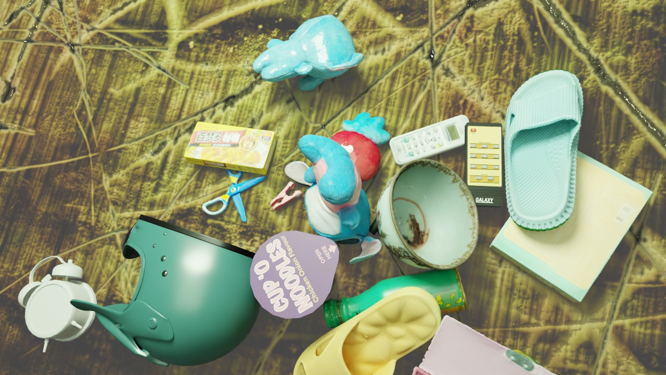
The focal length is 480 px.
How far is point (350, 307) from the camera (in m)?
0.686
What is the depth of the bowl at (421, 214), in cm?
70.4
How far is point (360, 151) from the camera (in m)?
0.764
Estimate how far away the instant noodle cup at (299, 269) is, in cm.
72.8
